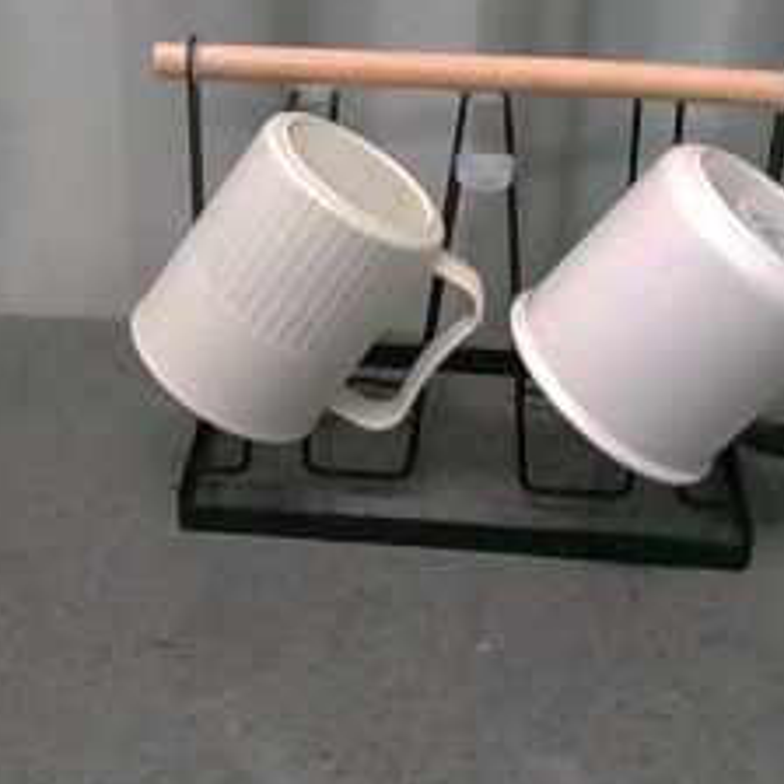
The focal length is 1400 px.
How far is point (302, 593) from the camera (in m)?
0.524
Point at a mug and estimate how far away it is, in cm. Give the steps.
Pixel: (313, 243)
Opposite edges: (224, 429), (407, 173)
Size in the image = √((407 - 224)² + (429 - 173)²) = 315 px
Physical size ≈ 11.6 cm
Depth = focal length × physical size / size in the image = 1400 × 11.6 / 315 = 51.6 cm
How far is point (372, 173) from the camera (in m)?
0.513
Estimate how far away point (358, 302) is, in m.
0.485
